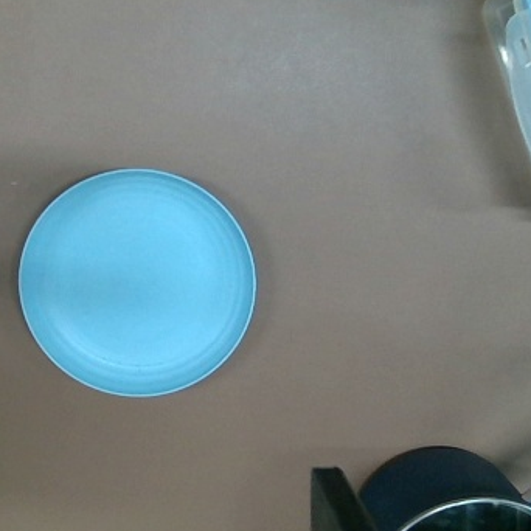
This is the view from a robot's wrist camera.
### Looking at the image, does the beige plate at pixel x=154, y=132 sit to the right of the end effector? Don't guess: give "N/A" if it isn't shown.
N/A

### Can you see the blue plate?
Yes.

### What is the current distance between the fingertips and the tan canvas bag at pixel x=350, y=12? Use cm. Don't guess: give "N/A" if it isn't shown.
N/A

